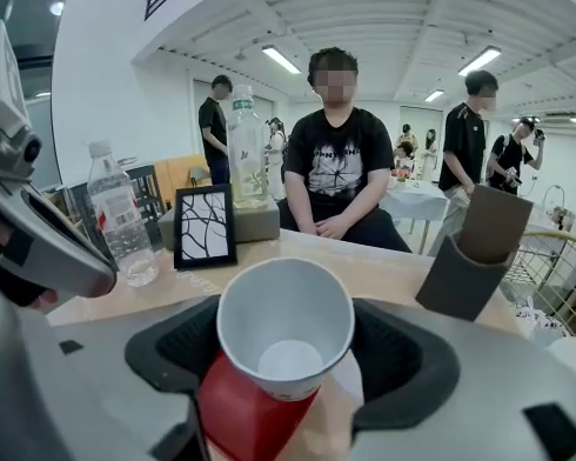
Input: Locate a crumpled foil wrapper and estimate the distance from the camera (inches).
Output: not found
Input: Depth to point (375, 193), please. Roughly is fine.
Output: 26 inches
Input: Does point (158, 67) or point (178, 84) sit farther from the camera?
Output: point (178, 84)
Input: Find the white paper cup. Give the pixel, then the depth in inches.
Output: (286, 307), 5 inches
